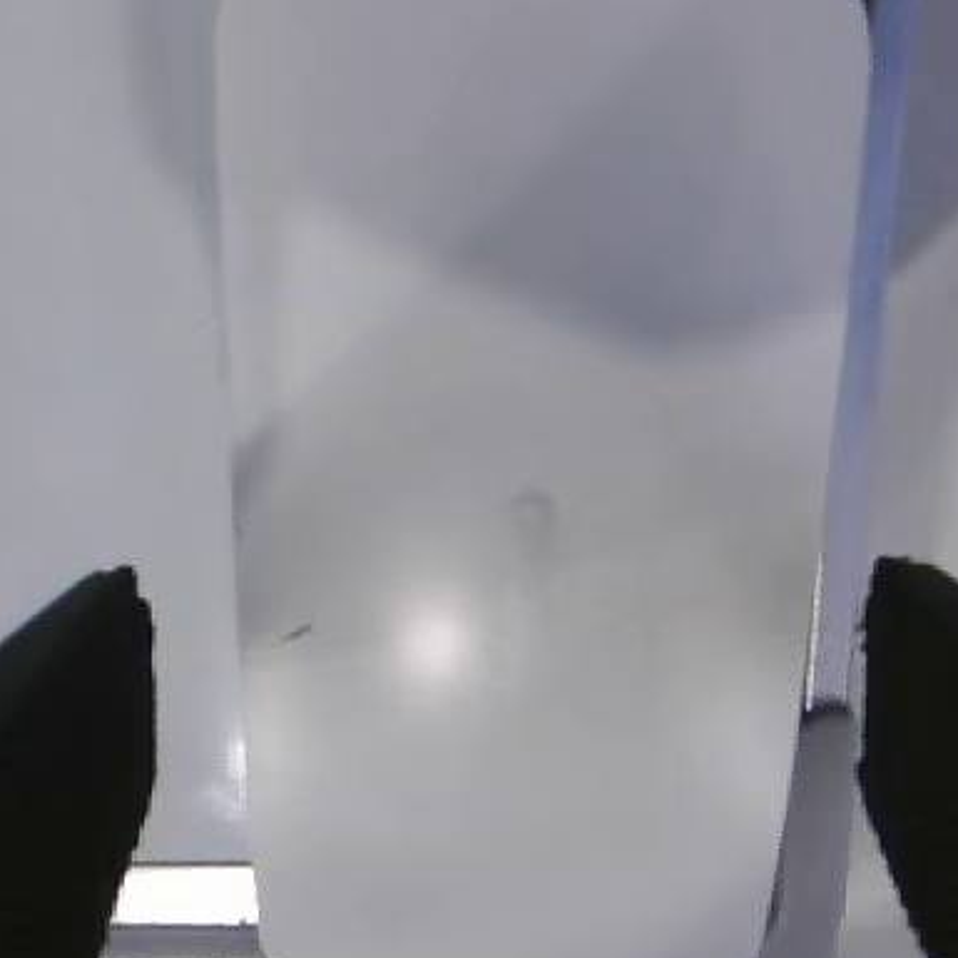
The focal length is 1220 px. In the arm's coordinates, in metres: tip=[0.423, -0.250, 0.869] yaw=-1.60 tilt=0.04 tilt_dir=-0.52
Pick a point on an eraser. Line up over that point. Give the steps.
Eraser: at (536, 436)
Where the gripper would land: (502, 616)
Error right in the image ≈ 0.003 m
Error up in the image ≈ 0.019 m
Image right, in the arm's axes = (cos(yaw), sin(yaw)) = (cos(-1.60), sin(-1.60)) = (-0.029, -1.000)
Image up, in the arm's axes = (-sin(yaw), cos(yaw)) = (1.000, -0.029)
Move = error right · image right + error up · image up = 0.003 · (-0.029, -1.000) + 0.019 · (1.000, -0.029) = (0.019, -0.004) m
Target = tip + move = (0.423, -0.250) + (0.019, -0.004) = (0.442, -0.254) m
Distance to move = √(0.019² + (-0.004)²) = 0.019 m
Lined up already (within 0.02 m)? 0.019 < 0.02, so yes
